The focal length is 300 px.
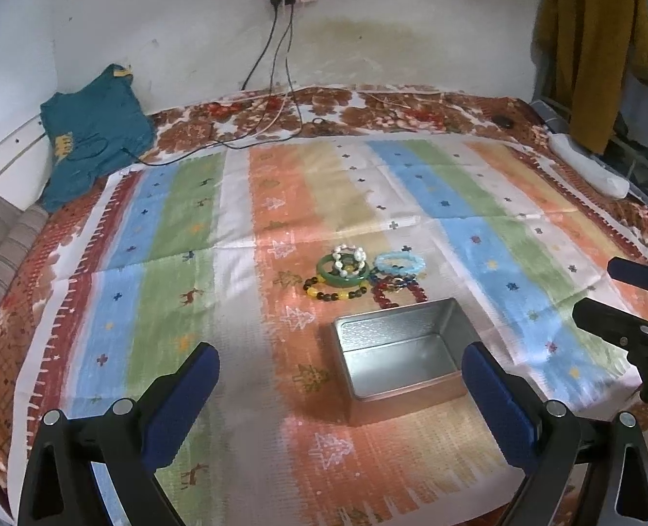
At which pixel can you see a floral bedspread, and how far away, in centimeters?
(384, 107), 93.1 centimeters

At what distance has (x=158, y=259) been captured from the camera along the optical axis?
432 millimetres

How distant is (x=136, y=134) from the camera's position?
0.741m

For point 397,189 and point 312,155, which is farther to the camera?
point 312,155

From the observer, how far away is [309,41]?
2.817ft

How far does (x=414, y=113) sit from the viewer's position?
926mm

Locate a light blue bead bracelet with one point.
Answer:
(399,263)

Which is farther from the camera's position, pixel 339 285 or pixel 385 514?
pixel 339 285

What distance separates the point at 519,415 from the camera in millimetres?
62

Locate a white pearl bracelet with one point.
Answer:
[349,256]

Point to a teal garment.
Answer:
(92, 136)

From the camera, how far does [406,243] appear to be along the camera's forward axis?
47.1 cm

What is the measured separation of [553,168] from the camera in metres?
0.775

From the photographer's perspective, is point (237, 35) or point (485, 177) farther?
point (237, 35)

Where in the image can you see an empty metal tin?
[401, 359]

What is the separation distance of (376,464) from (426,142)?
83.4 cm

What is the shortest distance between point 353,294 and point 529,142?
1047mm

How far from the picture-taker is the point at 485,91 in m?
1.045

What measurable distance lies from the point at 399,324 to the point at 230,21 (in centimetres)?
109.3

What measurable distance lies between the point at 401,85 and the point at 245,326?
1.106 m

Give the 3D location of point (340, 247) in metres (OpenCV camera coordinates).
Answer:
(0.026, -0.024, 0.461)

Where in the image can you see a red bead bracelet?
[395, 294]

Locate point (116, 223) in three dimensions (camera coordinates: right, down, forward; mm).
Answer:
(-436, -82, 513)
